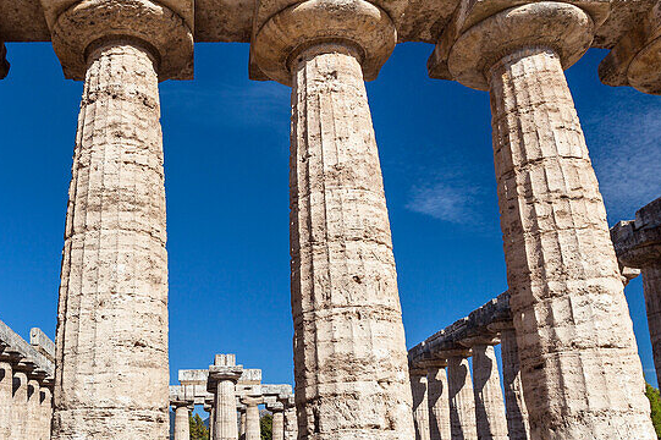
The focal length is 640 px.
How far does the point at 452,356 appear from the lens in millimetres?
31992

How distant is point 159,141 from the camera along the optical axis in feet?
36.3

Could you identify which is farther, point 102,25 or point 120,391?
point 102,25

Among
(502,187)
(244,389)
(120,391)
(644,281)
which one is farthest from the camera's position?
(244,389)

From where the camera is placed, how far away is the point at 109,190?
992 cm

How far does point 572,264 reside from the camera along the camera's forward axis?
36.9ft

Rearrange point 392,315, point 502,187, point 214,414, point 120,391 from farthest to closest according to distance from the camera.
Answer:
point 214,414
point 502,187
point 392,315
point 120,391

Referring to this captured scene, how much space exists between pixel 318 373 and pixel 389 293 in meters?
1.74

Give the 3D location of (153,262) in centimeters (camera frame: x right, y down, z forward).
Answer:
(-283, 67, 989)

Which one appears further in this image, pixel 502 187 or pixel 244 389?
pixel 244 389

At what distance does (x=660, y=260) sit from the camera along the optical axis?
22.1 meters

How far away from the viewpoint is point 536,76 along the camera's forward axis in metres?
12.8

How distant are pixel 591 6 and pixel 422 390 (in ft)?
86.4

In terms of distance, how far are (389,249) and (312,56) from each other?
12.9 feet

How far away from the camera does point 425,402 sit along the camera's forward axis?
35.2 meters

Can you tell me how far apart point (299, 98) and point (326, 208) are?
94.9 inches

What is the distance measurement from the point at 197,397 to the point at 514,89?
35555 millimetres

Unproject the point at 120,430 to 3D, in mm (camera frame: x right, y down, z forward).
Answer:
(-2956, 2977, 8509)

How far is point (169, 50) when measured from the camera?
39.6 ft

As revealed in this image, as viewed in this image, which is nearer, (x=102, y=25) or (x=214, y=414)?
(x=102, y=25)

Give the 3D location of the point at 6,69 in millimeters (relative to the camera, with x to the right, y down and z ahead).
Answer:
(-6349, -2990, 11916)

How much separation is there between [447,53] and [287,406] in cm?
3716

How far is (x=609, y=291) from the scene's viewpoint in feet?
36.5
